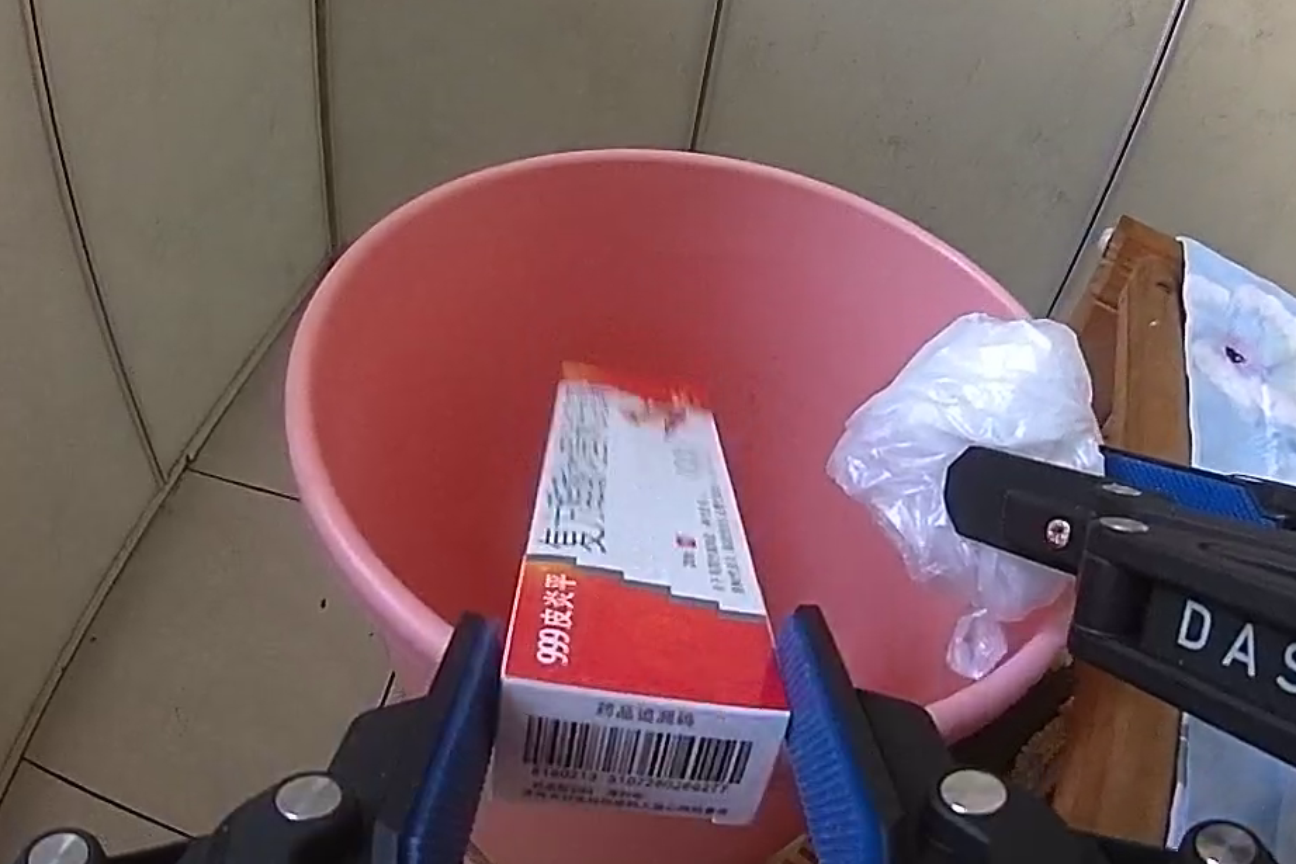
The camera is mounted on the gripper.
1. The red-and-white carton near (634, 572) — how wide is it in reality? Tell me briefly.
About 3.9 cm.
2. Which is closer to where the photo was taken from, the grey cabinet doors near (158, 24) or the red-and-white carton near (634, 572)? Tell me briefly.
the red-and-white carton
